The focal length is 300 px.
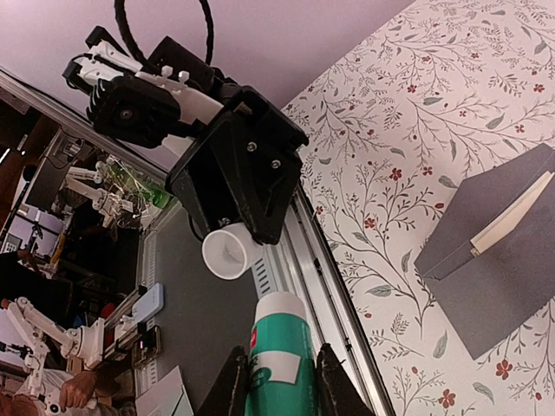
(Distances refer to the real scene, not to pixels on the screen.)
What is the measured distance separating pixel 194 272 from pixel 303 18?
601 mm

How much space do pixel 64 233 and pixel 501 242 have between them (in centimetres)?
370.5

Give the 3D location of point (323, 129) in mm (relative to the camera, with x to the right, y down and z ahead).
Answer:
(81, -141, 527)

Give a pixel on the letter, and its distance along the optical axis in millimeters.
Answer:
[513,210], 242 millimeters

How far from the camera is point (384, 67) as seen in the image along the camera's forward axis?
19.28 inches

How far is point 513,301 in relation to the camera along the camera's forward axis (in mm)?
214

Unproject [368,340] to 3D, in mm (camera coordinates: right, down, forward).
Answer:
(104, 154, 306)

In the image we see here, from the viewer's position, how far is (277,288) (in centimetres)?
43.0

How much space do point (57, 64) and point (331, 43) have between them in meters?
0.64

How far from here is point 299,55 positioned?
2.042ft

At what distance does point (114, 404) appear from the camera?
2.666ft

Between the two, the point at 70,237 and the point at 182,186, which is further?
the point at 70,237

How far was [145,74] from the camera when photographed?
15.8cm

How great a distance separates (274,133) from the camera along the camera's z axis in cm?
20.1

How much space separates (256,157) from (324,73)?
0.52 m

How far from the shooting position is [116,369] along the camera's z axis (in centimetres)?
80.6

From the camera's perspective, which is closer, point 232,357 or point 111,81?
point 232,357
